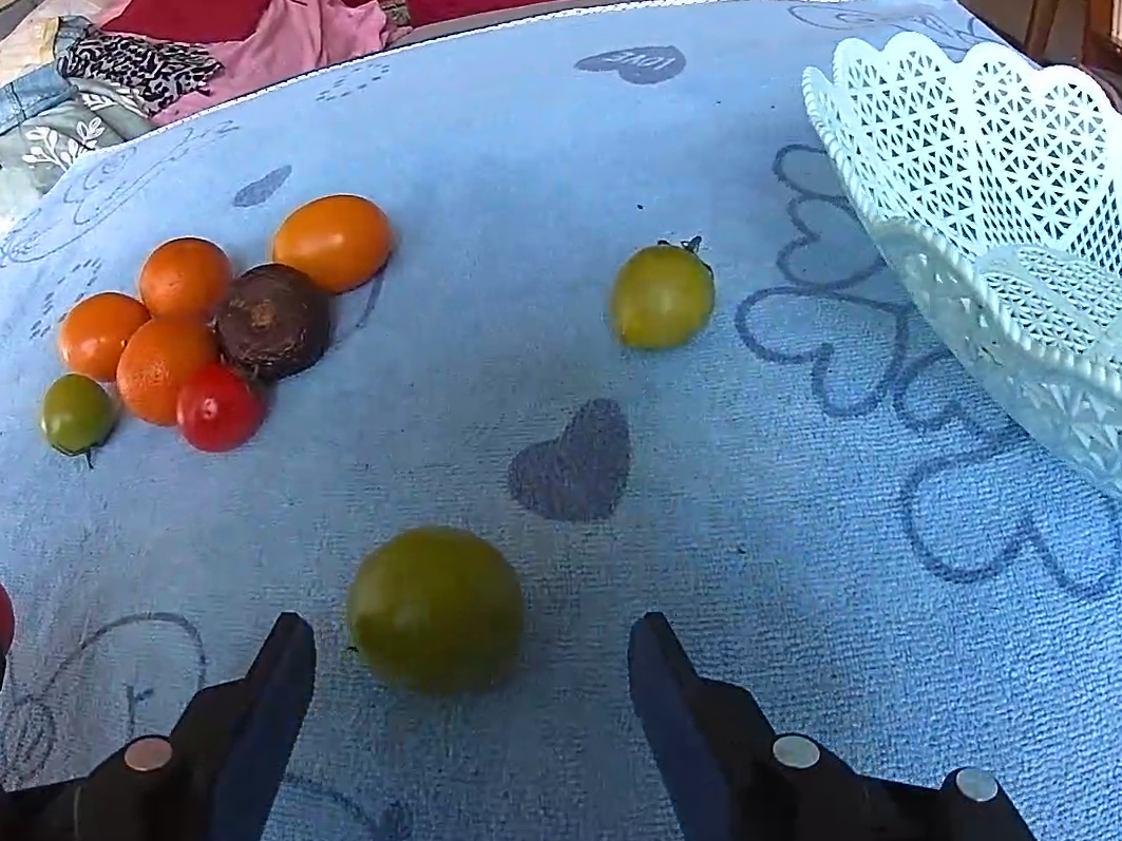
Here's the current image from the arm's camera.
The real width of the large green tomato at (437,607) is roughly 3.5 centimeters.
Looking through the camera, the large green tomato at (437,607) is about 11.6 centimeters away.
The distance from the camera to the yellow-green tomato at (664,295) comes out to 15.8 centimeters.
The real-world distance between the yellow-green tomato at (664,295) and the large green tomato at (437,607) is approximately 9.9 centimeters.
